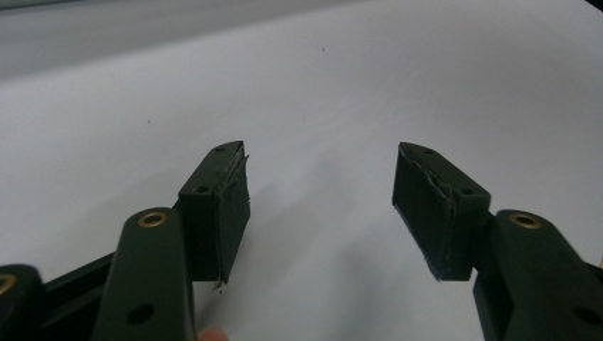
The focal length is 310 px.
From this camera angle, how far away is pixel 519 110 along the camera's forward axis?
22.7 centimetres

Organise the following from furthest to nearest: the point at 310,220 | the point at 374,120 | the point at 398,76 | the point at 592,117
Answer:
1. the point at 592,117
2. the point at 398,76
3. the point at 374,120
4. the point at 310,220

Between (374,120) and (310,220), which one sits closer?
(310,220)

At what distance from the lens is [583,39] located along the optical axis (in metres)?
0.356

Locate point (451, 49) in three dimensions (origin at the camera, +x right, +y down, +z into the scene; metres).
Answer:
(0.123, -0.098, 0.247)

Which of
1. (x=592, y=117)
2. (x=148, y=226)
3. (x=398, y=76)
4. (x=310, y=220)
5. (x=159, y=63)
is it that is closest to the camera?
(x=148, y=226)

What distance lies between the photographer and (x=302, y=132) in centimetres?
15.2

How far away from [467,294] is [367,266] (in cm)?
4.6

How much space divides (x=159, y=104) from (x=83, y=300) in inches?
3.73

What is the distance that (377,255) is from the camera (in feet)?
0.418

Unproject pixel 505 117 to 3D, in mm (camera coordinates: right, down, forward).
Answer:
(145, -37, 215)

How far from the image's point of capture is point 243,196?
0.313ft

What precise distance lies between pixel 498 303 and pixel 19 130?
15.8 centimetres

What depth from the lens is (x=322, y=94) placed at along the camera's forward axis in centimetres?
17.1

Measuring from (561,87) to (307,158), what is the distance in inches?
10.53

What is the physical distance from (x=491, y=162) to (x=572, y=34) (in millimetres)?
303

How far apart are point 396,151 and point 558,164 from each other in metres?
0.127

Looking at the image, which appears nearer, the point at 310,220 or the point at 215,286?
the point at 215,286

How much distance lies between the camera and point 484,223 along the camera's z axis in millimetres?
73

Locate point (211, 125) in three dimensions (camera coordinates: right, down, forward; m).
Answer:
(-0.040, -0.020, 0.138)

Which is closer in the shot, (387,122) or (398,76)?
(387,122)

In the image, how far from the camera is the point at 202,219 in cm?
7.2

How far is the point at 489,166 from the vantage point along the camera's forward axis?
180 mm
